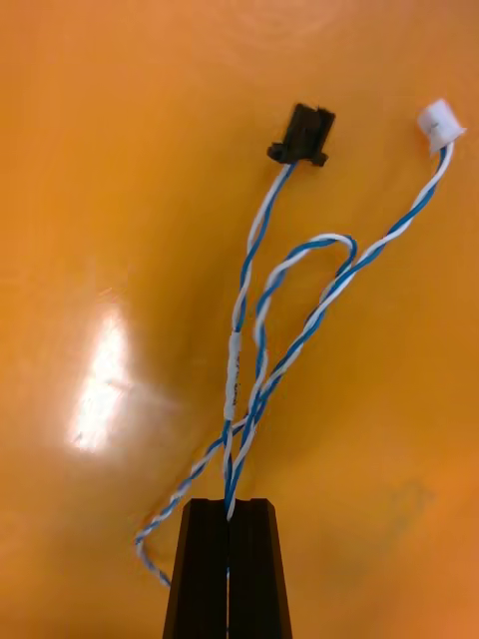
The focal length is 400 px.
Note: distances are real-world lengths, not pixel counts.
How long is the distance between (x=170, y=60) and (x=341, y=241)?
54 mm

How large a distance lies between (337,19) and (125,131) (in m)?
0.049

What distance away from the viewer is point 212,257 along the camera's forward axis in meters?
0.096

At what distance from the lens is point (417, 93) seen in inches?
3.21

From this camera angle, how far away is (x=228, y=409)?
0.112 meters

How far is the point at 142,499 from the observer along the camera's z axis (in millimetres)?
127

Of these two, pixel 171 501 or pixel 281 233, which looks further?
pixel 171 501

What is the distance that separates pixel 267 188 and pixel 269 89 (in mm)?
20

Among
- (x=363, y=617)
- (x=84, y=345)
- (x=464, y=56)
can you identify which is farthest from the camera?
(x=363, y=617)

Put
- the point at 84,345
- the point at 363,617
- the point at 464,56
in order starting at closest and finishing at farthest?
1. the point at 464,56
2. the point at 84,345
3. the point at 363,617

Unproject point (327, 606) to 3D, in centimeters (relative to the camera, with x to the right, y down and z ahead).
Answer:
(3.6, 10.6, 14.4)

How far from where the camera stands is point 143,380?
4.32 inches

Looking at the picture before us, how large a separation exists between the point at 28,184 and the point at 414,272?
0.309 ft

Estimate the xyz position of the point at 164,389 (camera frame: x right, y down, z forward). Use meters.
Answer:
(-0.019, 0.020, 0.111)

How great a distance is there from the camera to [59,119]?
86 millimetres

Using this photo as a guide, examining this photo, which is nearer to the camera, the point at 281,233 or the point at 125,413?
the point at 281,233

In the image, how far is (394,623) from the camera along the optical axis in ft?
0.480

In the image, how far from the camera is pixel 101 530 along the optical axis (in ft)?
0.436

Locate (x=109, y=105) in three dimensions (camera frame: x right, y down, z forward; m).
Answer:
(-0.026, -0.046, 0.084)

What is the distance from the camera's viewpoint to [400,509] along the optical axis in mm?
124

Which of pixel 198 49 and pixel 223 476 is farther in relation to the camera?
pixel 223 476

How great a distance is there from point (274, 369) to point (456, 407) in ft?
0.172

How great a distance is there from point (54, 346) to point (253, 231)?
62 millimetres
